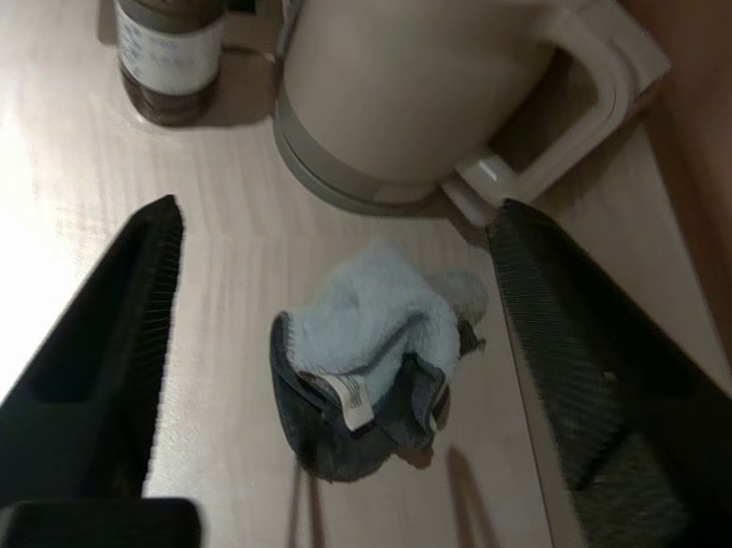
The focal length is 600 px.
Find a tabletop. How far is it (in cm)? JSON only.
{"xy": [218, 212], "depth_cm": 38.8}
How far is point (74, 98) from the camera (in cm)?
40.3
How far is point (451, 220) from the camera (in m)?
0.413
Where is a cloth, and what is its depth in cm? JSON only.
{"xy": [367, 341], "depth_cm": 29.0}
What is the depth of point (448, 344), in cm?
27.4
